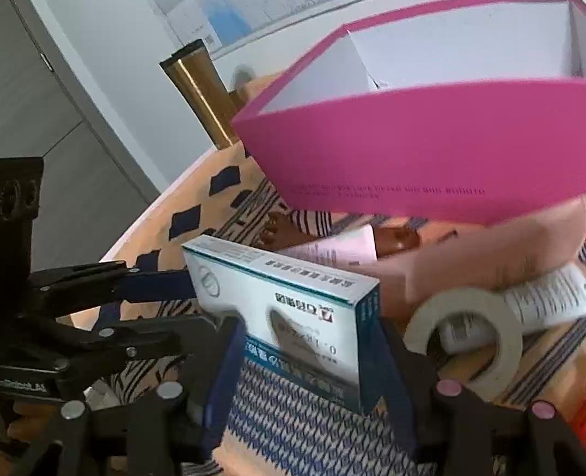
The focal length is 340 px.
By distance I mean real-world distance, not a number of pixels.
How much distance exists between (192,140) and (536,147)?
40.36 inches

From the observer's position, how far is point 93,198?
124.3cm

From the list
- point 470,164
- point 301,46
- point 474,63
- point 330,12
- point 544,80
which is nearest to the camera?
point 544,80

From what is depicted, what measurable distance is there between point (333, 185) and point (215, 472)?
0.725ft

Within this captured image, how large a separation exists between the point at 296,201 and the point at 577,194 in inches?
9.17

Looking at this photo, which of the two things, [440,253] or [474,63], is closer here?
[440,253]

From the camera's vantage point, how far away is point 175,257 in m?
0.368

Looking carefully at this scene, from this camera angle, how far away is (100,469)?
56mm

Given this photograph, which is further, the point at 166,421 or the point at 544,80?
the point at 544,80

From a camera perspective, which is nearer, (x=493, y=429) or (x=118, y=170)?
(x=493, y=429)

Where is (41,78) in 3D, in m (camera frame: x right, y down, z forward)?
(-1.050, -0.661, 0.975)

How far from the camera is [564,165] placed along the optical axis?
0.427 feet

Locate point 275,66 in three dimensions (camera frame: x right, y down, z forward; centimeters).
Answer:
(-3.6, -32.9, 58.5)

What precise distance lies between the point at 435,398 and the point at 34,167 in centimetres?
22.8

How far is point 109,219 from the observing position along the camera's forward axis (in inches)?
51.54

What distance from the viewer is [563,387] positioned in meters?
0.107

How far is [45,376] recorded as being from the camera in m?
0.091

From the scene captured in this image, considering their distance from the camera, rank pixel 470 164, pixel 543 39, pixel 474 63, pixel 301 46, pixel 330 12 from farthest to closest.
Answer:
pixel 301 46, pixel 330 12, pixel 474 63, pixel 543 39, pixel 470 164

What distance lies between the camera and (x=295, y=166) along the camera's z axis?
0.870ft

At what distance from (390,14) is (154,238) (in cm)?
41.9

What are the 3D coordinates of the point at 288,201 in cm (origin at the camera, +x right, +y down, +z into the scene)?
(-0.4, -3.5, 31.7)

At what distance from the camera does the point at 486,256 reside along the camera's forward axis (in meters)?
0.139

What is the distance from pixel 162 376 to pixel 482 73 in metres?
0.454
